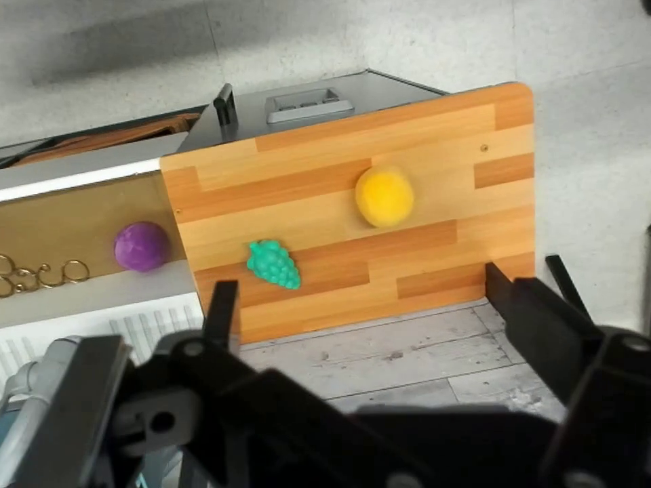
Q: Do you see a smooth yellow ball anywhere?
A: Yes.
Q: So how far away from us is the spot at [260, 224] in this picture? Round it.
A: 55 centimeters.
Q: At which pixel can you see any worktop, and how far away, in centimetres?
A: [274, 204], 55 centimeters
